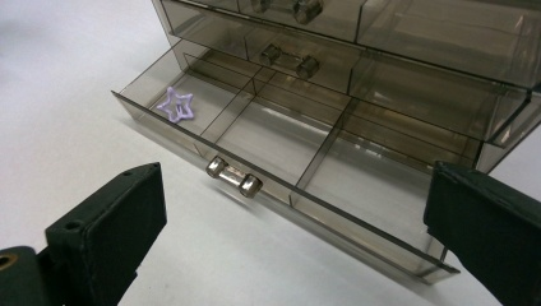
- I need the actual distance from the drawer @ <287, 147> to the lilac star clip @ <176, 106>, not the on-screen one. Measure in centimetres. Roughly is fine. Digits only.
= 10
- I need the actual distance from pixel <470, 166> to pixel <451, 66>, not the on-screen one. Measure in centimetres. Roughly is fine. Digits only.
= 6
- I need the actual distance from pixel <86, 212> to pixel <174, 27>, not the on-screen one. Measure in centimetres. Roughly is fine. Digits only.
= 18
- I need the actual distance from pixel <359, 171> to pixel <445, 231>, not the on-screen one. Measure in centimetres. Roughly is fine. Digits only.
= 9
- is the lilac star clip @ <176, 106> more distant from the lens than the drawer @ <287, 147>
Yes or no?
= yes
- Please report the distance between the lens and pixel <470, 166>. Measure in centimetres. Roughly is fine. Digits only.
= 14
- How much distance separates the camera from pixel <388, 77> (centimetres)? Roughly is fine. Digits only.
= 14
